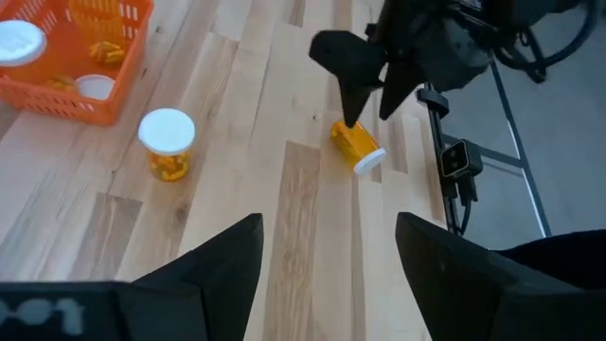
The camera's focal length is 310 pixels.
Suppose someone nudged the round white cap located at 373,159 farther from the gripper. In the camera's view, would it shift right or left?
right
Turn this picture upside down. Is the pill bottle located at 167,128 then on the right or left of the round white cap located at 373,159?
right
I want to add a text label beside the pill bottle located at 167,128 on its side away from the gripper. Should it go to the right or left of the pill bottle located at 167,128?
left
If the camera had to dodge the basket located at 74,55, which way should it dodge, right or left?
right
